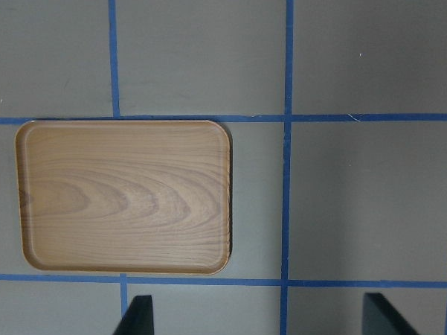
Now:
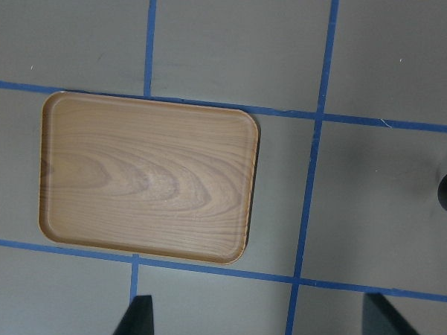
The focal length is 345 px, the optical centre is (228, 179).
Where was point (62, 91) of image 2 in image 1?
[33, 120]
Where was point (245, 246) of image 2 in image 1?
[229, 253]
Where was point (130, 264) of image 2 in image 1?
[118, 284]
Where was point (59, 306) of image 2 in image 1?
[53, 333]
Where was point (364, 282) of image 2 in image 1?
[352, 277]
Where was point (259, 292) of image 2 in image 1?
[250, 298]
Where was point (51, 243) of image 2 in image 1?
[38, 271]
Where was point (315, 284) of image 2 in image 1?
[304, 284]
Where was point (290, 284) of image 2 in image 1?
[279, 287]
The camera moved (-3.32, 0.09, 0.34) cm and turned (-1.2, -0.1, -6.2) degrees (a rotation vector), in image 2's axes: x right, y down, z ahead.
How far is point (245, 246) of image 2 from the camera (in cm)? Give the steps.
In image 1: (229, 253)
Lens distortion: small
With the camera's turn undone = (229, 253) rotated by (1.2, 0.1, 6.2) degrees = (222, 245)
Disparity in x = 222 - 245 = -23 px
Pixels from centre = 222 - 228 = -6 px
Depth = (focal length × move right - pixels from centre × move ahead) / disparity = (345 × (-3.32) - (-6) × 0.34) / (-23) = (-1145.4 - (-2.04)) / (-23) = -1143.36 / (-23) = 49.7 cm
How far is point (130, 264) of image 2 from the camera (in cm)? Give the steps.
In image 1: (118, 284)
Lens distortion: small
With the camera's turn undone = (118, 284) rotated by (1.2, 0.1, 6.2) degrees = (109, 264)
Disparity in x = 109 - 130 = -21 px
Pixels from centre = 109 - 228 = -119 px
Depth = (focal length × move right - pixels from centre × move ahead) / disparity = (345 × (-3.32) - (-119) × 0.34) / (-21) = (-1145.4 - (-40.46)) / (-21) = -1104.94 / (-21) = 52.6 cm
